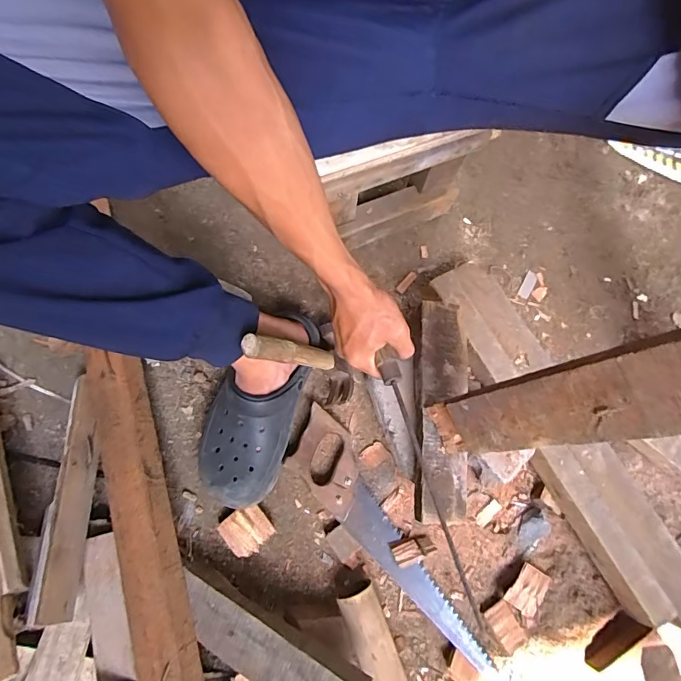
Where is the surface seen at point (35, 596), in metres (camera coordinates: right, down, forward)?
(-0.349, 0.293, 0.508)

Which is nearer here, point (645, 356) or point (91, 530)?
point (645, 356)

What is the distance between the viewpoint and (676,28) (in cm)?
31.3

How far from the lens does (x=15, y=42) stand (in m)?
0.267

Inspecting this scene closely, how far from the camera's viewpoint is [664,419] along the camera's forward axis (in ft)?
0.982

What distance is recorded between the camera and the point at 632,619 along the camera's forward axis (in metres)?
0.587

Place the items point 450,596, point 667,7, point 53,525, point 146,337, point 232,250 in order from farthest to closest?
point 232,250 > point 450,596 > point 53,525 > point 146,337 > point 667,7

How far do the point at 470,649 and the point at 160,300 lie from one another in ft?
1.917

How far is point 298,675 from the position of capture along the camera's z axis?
1.585 ft

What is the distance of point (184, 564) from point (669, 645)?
0.629m

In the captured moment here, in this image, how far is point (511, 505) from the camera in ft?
2.141

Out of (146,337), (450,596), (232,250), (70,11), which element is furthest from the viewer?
(232,250)

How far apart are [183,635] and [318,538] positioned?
193 millimetres

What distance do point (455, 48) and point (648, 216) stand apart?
0.663m

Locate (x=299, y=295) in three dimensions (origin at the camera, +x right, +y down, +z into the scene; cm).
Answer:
(-6.6, -7.2, 72.1)

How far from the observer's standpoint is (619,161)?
82.6 cm

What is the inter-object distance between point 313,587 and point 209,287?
0.422m

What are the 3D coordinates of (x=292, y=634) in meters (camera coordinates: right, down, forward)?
(-0.054, 0.334, 0.503)

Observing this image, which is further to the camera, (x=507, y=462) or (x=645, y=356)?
(x=507, y=462)

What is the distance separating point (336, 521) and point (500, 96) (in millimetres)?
530

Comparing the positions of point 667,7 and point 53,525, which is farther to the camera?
point 53,525

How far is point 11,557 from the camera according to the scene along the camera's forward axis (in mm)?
512

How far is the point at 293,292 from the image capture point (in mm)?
721
